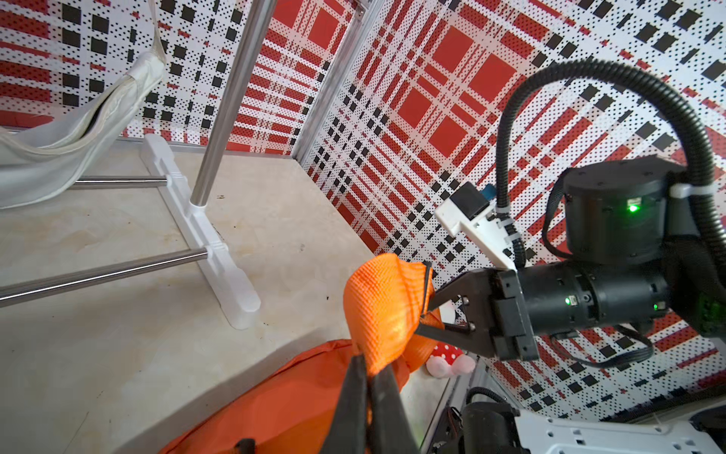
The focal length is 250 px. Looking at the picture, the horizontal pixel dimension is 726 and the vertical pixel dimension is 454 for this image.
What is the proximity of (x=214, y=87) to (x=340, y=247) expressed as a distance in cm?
45.3

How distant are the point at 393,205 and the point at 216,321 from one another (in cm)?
50.4

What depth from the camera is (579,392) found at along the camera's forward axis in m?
0.556

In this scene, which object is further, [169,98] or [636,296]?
[169,98]

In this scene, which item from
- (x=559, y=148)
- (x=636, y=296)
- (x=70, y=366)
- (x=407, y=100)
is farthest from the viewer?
(x=407, y=100)

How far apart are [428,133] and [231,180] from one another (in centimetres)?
48.9

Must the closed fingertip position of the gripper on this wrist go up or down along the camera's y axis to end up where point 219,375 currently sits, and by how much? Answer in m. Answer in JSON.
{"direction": "down", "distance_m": 0.130}

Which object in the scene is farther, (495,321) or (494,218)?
(494,218)

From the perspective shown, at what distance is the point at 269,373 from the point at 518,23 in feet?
2.456

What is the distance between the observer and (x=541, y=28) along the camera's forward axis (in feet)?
1.645

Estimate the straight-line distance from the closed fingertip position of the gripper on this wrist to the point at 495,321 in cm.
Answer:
16.3

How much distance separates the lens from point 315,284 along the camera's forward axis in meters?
0.520

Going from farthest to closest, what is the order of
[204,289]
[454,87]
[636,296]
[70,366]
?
1. [454,87]
2. [204,289]
3. [70,366]
4. [636,296]

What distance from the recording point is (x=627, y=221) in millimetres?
173

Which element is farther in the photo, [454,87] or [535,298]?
[454,87]

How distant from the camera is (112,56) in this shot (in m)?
0.443

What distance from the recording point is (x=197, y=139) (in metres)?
0.639

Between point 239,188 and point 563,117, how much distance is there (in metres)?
0.697

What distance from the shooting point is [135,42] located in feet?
1.469

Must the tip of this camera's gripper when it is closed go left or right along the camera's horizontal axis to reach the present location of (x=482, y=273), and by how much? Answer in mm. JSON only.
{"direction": "right", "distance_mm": 103}

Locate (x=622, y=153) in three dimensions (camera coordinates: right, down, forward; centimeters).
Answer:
(46.6, -12.2, 46.5)

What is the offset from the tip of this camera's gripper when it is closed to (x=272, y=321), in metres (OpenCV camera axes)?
(-0.154, 0.097, 0.320)

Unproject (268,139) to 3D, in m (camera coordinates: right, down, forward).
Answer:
(-0.297, -0.241, 0.773)

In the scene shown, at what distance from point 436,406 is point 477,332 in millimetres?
350

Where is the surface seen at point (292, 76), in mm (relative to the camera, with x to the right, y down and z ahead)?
(-199, -373, 685)

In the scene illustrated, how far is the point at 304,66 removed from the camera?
0.687 meters

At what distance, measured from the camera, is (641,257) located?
178 mm
